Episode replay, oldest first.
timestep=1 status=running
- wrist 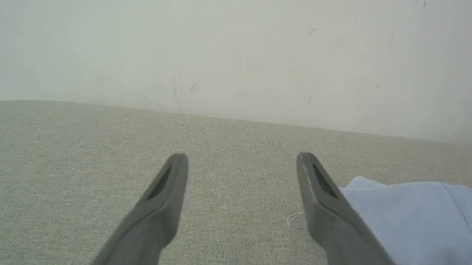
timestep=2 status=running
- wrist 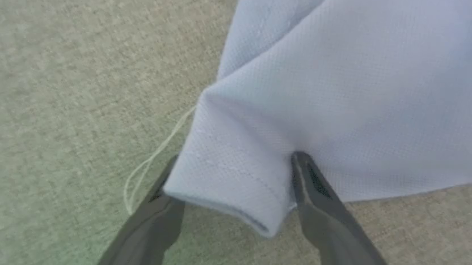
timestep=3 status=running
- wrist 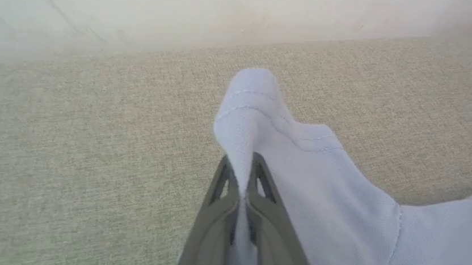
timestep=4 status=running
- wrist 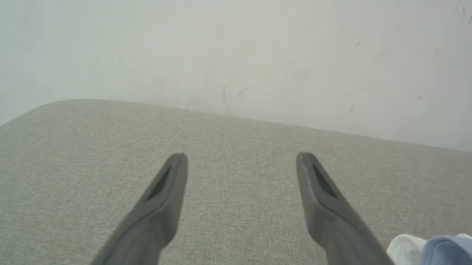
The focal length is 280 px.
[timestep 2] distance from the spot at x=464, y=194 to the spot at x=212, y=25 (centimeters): 11.1
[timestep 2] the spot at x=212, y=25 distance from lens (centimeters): 9.9
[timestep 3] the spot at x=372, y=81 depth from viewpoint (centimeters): 22.4
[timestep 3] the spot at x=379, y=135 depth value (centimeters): 18.8
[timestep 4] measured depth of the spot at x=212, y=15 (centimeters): 52.6
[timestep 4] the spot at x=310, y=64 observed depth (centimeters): 53.8
